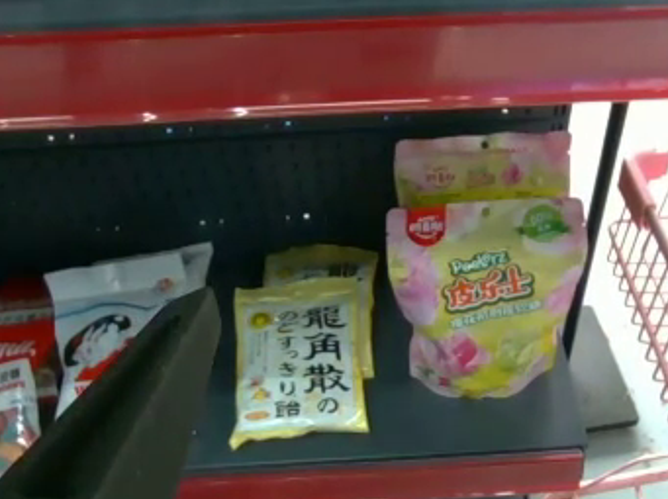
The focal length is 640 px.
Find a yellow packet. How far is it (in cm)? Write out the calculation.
Location: (300, 380)
Endpoints: (238, 366), (355, 358)
Size in pixels = √((355 − 238)² + (366 − 358)²) = 117 px
Actual size ≈ 11.7 cm
Depth = focal length × actual size ÷ size in pixels = 640 × 11.7 ÷ 117 = 64.0 cm
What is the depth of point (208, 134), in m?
0.672
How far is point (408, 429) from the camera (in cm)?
62.2
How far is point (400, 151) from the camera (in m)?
0.583
